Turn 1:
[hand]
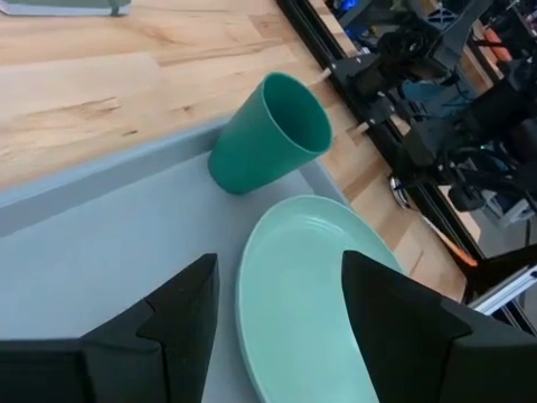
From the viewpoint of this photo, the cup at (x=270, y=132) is 291 mm away.
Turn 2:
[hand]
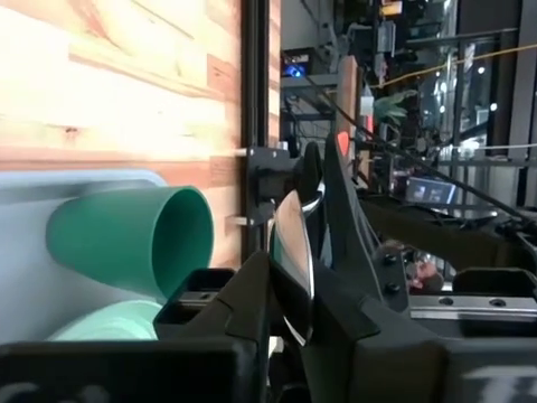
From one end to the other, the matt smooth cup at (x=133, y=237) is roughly 121 mm.
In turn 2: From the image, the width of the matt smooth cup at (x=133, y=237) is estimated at 70 mm.
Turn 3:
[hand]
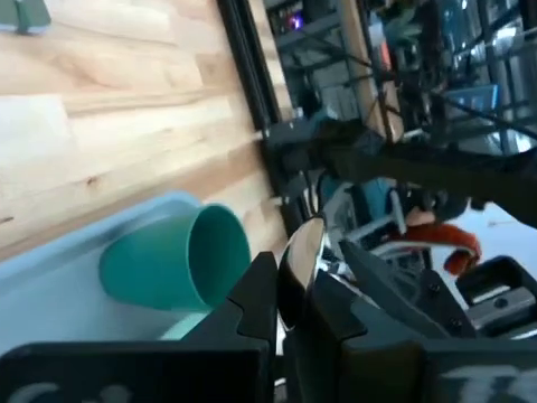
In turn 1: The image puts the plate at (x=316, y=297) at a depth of 361 mm.
